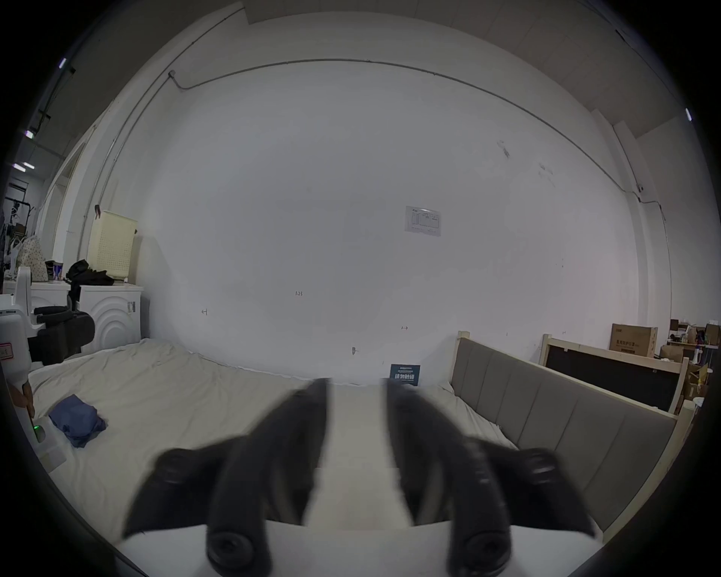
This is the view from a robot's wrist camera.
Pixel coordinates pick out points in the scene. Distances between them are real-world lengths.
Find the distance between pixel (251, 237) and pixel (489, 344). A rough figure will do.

~1626 millimetres.

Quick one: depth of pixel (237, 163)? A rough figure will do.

~1142 millimetres.

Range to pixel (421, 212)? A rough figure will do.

~1193 millimetres.

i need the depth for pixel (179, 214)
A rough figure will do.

~1124 millimetres.

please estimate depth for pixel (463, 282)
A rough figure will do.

~1193 millimetres.

